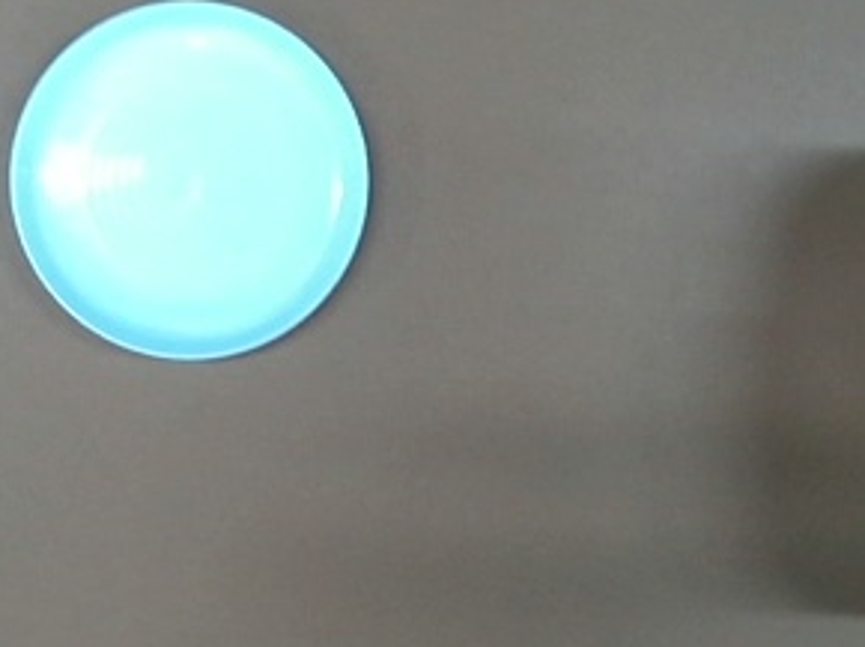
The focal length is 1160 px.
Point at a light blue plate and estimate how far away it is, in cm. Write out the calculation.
Location: (189, 144)
Opposite edges: (62, 53), (315, 306)
Span in pixels = sqrt((315 - 62)**2 + (306 - 53)**2) = 358 px
Physical span ~ 18.6 cm
Depth = focal length * physical span / span in pixels = 1160 * 18.6 / 358 = 60.3 cm
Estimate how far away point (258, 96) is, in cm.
60.7
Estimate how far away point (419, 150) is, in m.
0.623
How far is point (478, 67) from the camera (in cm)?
62.2
